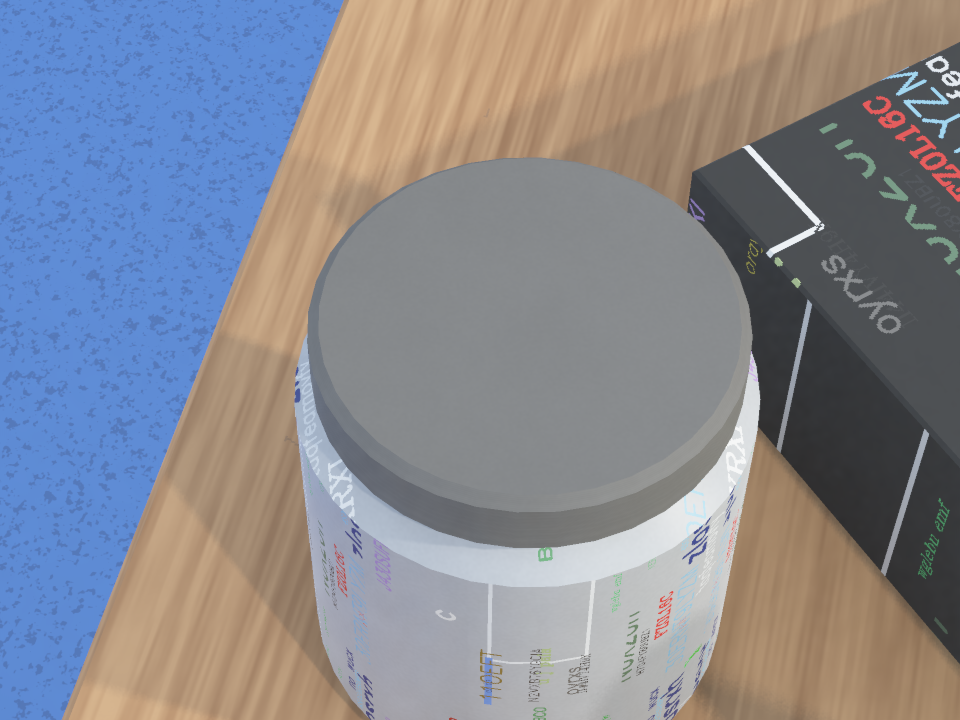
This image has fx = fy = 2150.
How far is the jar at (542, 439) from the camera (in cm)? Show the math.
Physical span ≈ 7.9 cm
Edge pixels: (298, 439), (755, 439)
Span in the image = 755 - 298 = 457 px
Distance from the camera = focal length · physical span / span in the image = 2150 · 7.9 / 457 = 37.2 cm
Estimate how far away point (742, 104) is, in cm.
52.8
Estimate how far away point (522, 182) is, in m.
0.38
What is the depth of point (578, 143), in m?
0.52
